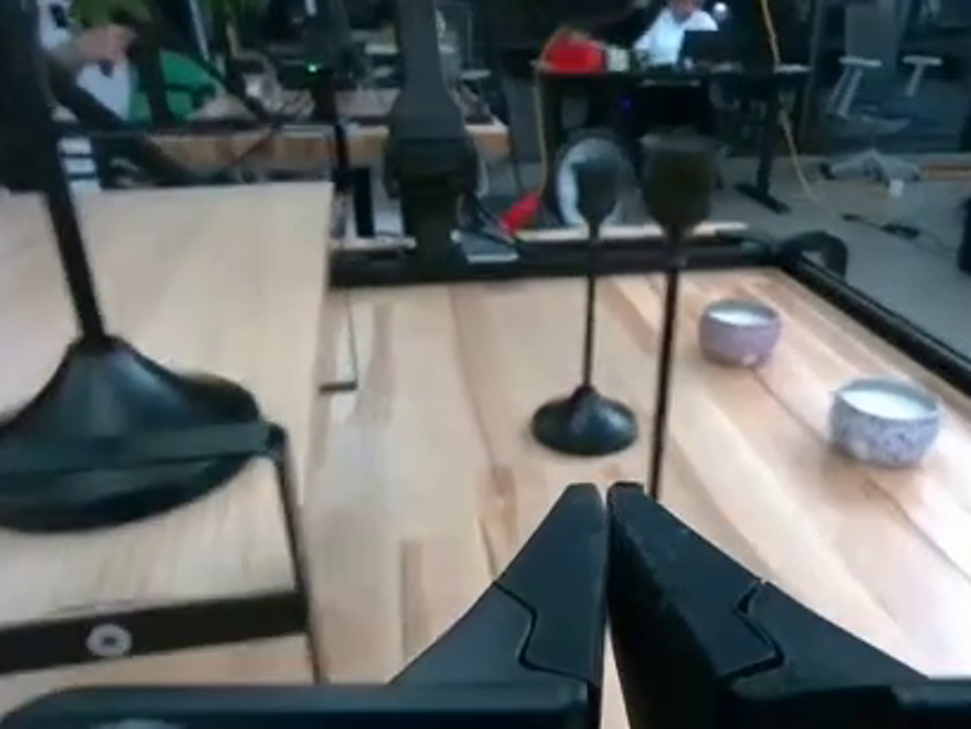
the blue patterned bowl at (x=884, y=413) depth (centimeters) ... 46.0
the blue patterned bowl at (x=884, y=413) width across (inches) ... 2.4
